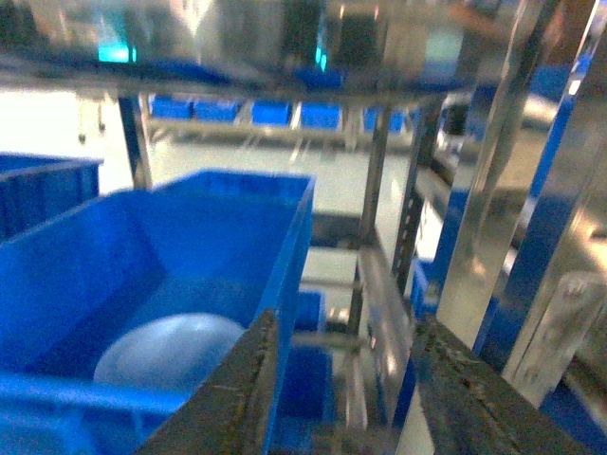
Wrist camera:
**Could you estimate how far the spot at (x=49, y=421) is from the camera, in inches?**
9.5 inches or so.

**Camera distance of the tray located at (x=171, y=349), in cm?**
I'd estimate 53.0 centimetres.

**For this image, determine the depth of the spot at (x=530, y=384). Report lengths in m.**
Maybe 0.334 metres.

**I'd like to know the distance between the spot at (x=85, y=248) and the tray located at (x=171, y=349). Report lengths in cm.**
The distance is about 20.3 centimetres.

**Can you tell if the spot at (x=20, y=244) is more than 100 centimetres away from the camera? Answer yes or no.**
no

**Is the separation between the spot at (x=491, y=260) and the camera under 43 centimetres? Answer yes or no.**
yes

